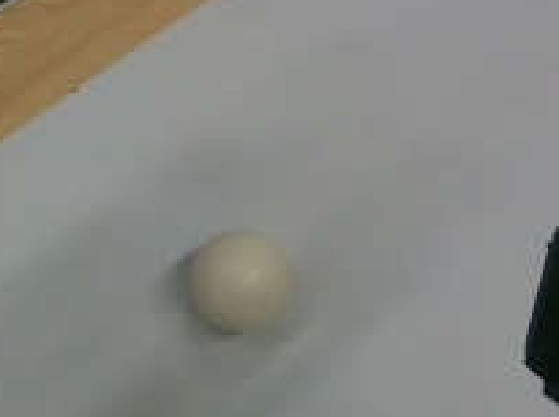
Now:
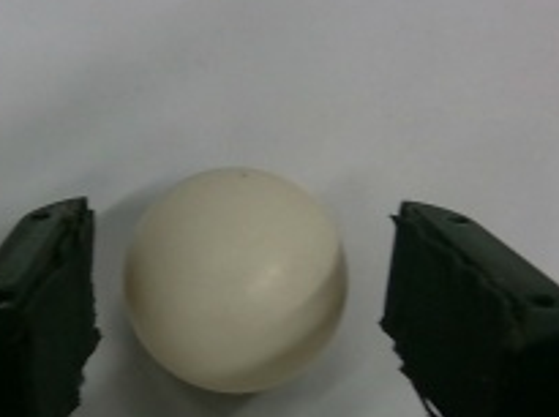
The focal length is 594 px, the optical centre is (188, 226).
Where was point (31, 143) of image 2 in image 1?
[134, 235]
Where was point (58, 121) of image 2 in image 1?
[146, 222]
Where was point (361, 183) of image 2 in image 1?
[303, 235]
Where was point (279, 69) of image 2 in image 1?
[255, 182]
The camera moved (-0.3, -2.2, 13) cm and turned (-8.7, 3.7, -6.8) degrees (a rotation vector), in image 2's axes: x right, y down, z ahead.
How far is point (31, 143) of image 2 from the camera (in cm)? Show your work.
Match in image 1: (134, 235)
Lens distortion: small
Without the rotation = (134, 235) rotated by (8.7, -3.7, 6.8) degrees = (99, 135)
Shift in x = 99 − 31 = 68 px
Pixels from centre = 99 − 188 = -89 px
Depth = (focal length × move right − pixels from centre × move ahead) / shift = (594 × (-0.3) − (-89) × 13) / 68 = (-178.2 − (-1157)) / 68 = 978.8 / 68 = 14.4 cm
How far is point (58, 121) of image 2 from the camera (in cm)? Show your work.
Match in image 1: (146, 222)
Lens distortion: small
Without the rotation = (146, 222) rotated by (8.7, -3.7, 6.8) degrees = (113, 123)
Shift in x = 113 − 58 = 55 px
Pixels from centre = 113 − 188 = -75 px
Depth = (focal length × move right − pixels from centre × move ahead) / shift = (594 × (-0.3) − (-75) × 13) / 55 = (-178.2 − (-975)) / 55 = 796.8 / 55 = 14.5 cm
